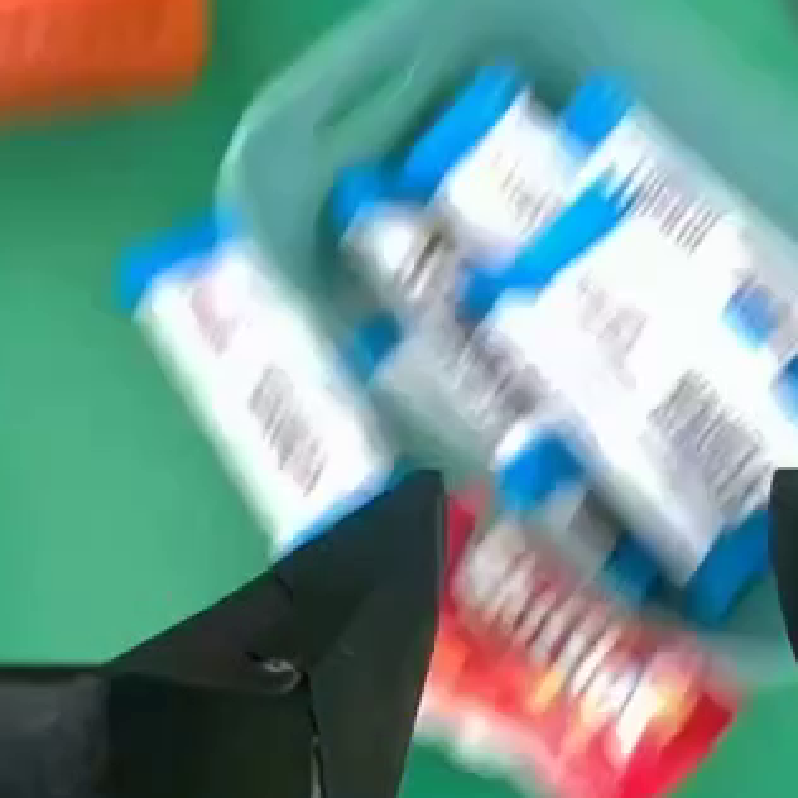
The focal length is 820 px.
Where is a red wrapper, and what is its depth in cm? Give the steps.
Position in the image: (577, 698)
Edges: (489, 764), (603, 594)
Apparent size = √((603 - 489)² + (764 - 594)²) = 205 px
Actual size ≈ 4.5 cm
Distance from the camera = focal length × actual size / apparent size = 820 × 4.5 / 205 = 18.0 cm
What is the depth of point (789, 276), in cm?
19.8
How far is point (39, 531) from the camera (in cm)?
19.1
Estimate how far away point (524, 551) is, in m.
0.180
